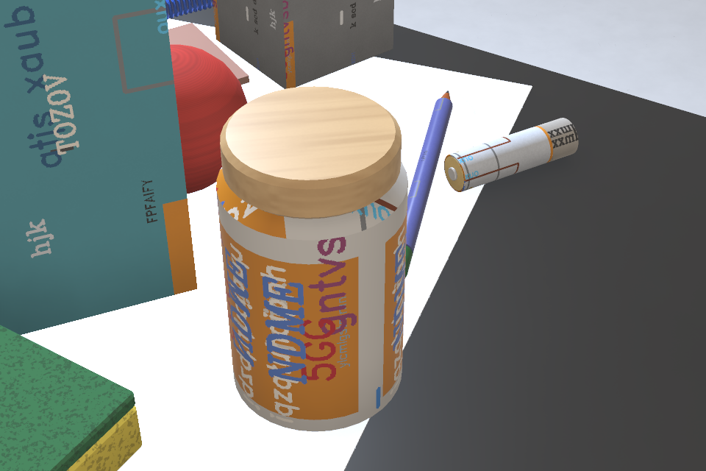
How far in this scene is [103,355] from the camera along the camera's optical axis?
46.4 centimetres

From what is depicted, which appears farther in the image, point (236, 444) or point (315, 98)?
point (236, 444)

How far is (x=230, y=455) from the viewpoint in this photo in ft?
1.390

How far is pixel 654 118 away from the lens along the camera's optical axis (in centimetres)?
59.9

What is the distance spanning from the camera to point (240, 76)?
24.55 inches

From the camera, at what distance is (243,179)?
14.50 inches

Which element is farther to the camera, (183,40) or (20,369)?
(183,40)

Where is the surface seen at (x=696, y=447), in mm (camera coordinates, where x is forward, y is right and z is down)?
(427, 125, 77)

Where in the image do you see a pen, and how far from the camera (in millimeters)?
(426, 172), 546 millimeters

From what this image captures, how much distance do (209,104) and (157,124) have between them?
0.239ft

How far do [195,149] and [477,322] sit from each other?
143 mm

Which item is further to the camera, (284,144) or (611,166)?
(611,166)

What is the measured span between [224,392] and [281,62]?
0.222m

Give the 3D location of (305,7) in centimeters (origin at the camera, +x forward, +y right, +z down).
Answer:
(59.8, -2.4, -11.6)

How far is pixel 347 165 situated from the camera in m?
0.367

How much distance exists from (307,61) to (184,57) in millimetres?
111

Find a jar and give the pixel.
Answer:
(314, 255)

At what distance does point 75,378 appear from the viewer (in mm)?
415

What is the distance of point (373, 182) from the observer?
0.368 metres
